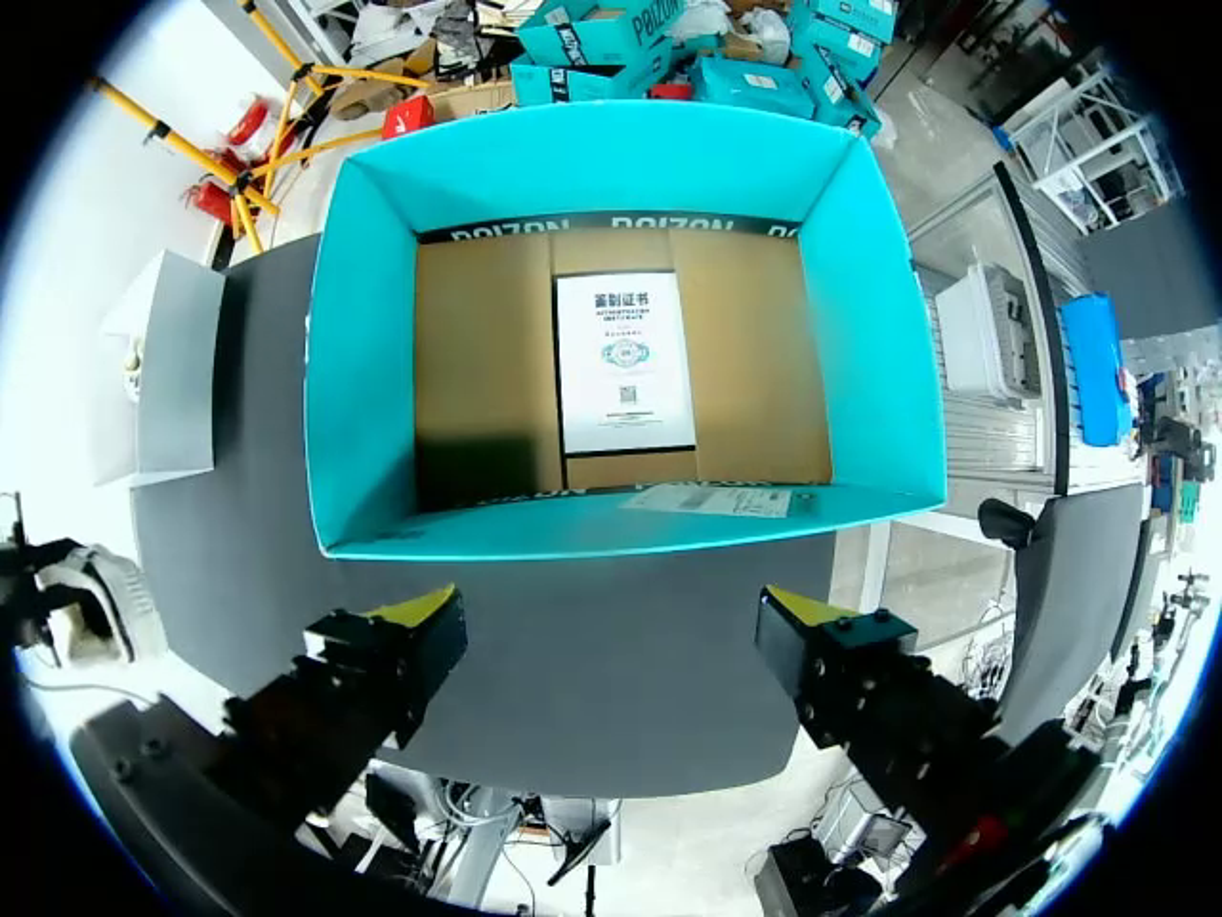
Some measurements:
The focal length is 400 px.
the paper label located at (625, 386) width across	11 cm
